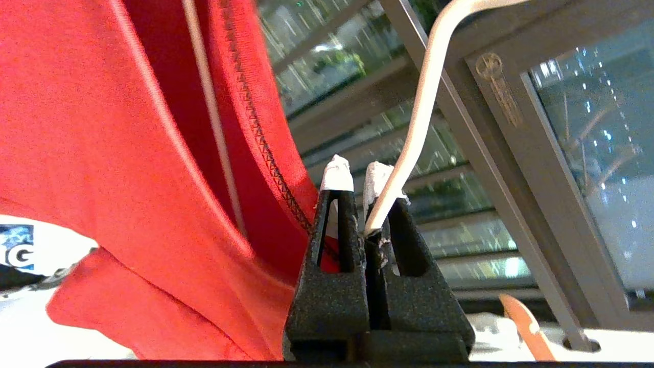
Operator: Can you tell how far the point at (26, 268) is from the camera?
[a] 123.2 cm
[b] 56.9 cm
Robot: [b] 56.9 cm
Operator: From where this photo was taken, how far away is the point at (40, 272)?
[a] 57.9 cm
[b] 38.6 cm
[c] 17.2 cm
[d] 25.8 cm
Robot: [a] 57.9 cm
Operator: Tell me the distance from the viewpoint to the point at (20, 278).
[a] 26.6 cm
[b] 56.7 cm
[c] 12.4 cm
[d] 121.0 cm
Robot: [b] 56.7 cm
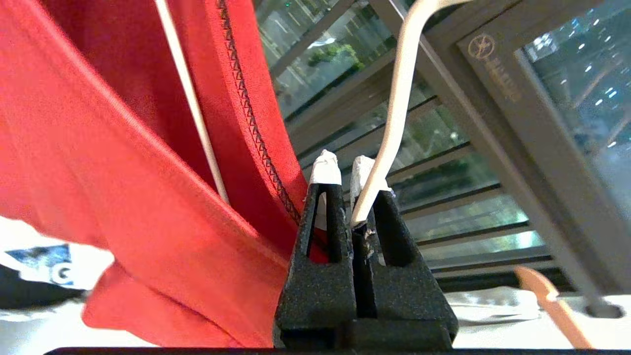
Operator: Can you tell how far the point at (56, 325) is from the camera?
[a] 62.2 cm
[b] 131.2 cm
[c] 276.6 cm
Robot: [a] 62.2 cm
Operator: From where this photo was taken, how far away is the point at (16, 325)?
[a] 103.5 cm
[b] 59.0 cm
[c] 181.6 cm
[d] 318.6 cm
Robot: [b] 59.0 cm
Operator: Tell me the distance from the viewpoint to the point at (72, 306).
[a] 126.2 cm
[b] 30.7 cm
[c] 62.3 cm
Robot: [c] 62.3 cm
